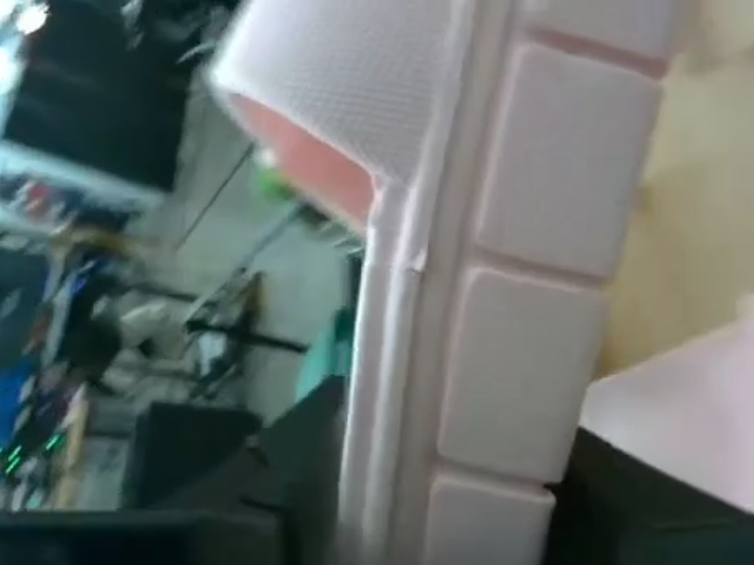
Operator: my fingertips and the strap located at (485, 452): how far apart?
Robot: About 1.7 inches
